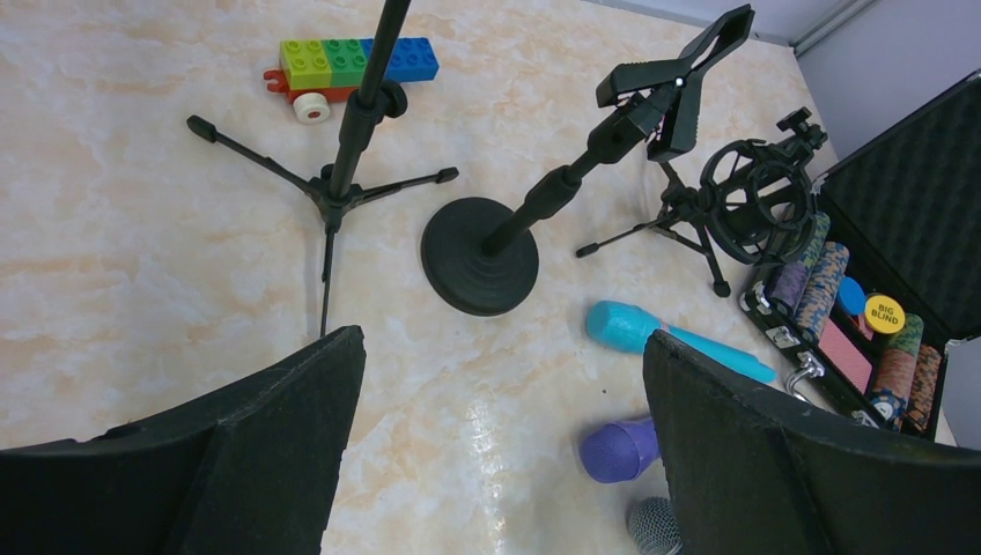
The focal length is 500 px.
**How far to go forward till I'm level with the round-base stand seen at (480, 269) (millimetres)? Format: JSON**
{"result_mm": 203}

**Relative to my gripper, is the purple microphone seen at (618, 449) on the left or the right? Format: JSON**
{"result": "right"}

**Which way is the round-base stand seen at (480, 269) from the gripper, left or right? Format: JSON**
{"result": "left"}

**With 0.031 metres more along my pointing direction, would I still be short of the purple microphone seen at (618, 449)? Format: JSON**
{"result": true}

